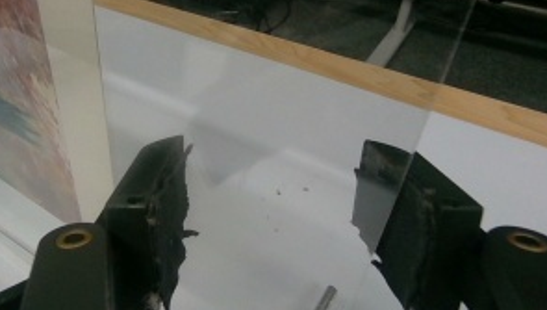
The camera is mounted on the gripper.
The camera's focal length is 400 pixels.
| pixel (405, 203) z distance from camera | 9 centimetres |
| pixel (488, 145) vs pixel (4, 253) closest | pixel (4, 253) |
| lens-to-pixel (525, 249) distance | 7 centimetres |
| line length pixel (4, 253) to pixel (477, 275) | 25 centimetres |
